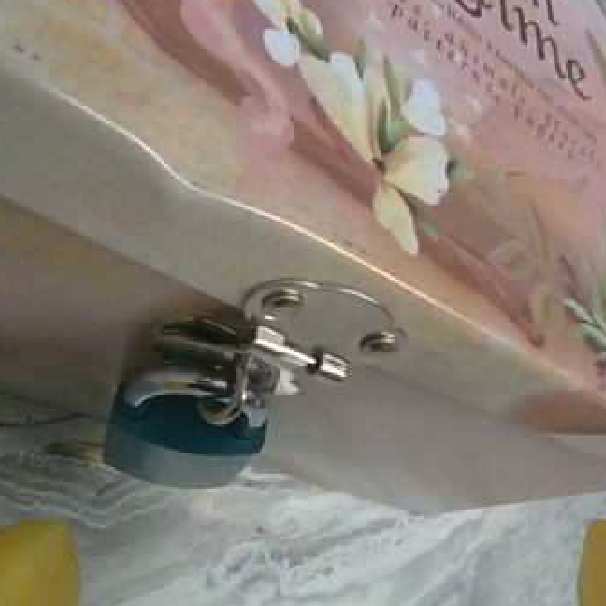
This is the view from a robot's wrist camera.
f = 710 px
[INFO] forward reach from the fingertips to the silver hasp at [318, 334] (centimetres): 0.8
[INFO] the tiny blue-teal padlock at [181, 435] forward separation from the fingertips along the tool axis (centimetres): 2.1
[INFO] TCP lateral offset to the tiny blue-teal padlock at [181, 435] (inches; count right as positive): -0.9
